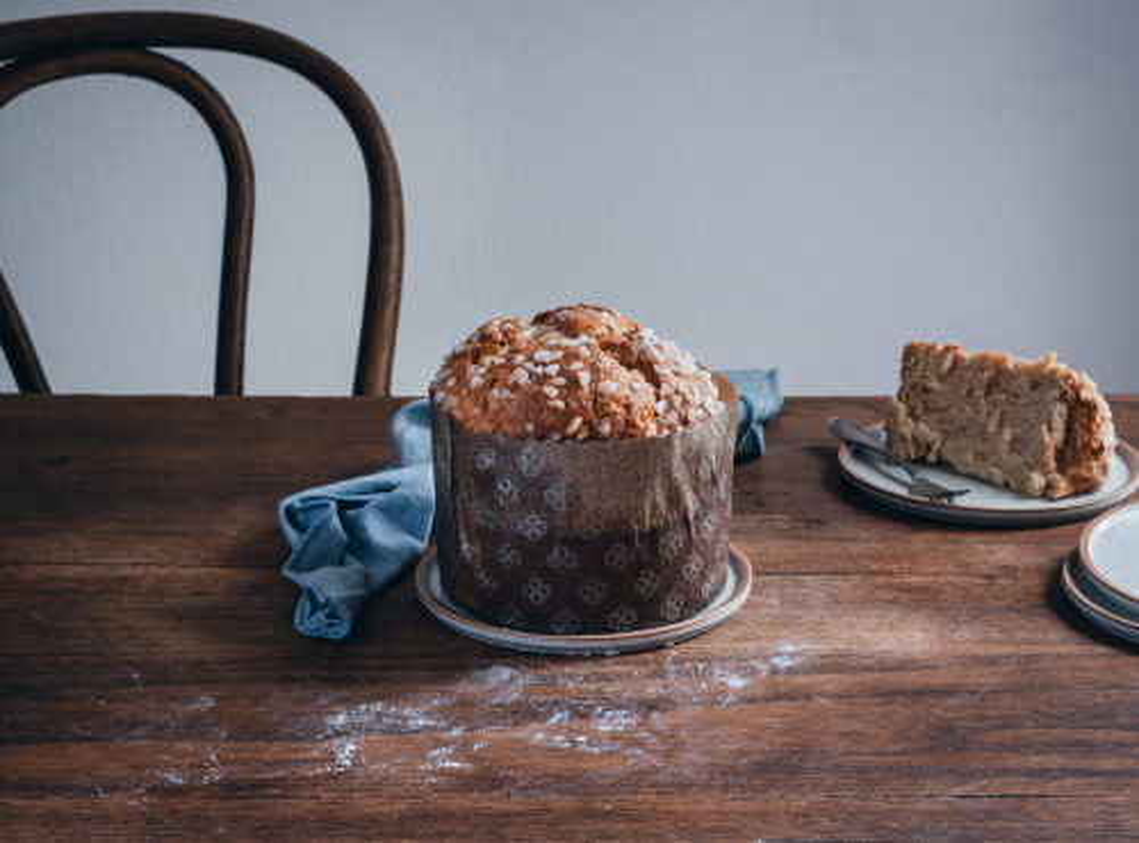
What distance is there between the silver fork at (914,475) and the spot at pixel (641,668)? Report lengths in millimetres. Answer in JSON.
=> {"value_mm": 304}
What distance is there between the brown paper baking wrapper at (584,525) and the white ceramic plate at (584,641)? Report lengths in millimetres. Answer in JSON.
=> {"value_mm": 59}
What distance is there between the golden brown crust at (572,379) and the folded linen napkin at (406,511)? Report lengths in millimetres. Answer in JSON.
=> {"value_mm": 198}
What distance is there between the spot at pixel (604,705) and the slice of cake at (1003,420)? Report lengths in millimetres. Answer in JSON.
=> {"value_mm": 408}
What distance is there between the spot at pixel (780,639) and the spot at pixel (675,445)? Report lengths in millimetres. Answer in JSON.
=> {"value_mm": 116}
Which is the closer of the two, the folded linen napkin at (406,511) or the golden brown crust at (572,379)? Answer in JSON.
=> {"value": "golden brown crust"}
